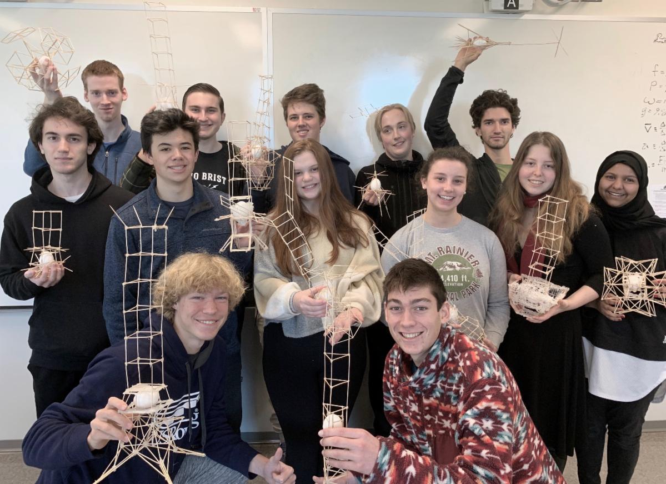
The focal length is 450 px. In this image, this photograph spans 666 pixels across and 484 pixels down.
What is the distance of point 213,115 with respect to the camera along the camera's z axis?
2.19 metres

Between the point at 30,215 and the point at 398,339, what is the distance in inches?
55.8

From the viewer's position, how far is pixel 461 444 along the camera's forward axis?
1130 mm

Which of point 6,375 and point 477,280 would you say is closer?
point 477,280

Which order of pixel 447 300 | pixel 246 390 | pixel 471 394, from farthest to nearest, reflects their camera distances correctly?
1. pixel 246 390
2. pixel 447 300
3. pixel 471 394

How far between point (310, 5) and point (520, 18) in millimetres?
1215

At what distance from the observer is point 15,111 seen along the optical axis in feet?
7.96

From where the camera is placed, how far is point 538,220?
1.76 metres

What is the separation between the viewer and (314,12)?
2.48 metres

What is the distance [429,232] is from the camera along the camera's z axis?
1804 millimetres

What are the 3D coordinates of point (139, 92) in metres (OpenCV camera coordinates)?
(-1.07, -0.82, 2.47)

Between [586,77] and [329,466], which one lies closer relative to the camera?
[329,466]

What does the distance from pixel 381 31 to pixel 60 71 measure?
1.78 m

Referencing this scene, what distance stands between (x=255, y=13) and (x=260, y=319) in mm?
1668

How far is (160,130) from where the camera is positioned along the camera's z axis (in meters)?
1.59

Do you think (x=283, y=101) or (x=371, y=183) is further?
(x=283, y=101)

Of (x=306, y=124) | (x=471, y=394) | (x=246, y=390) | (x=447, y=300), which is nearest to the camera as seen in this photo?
(x=471, y=394)

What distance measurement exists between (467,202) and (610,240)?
0.61 m

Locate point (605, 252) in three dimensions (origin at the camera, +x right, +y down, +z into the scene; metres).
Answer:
(1.09, 0.04, 1.80)

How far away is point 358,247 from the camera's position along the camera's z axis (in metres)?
1.78

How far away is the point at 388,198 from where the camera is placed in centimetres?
222

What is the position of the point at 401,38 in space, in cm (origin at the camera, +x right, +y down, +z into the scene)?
(39, -116, 256)

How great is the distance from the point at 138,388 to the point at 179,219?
2.29ft
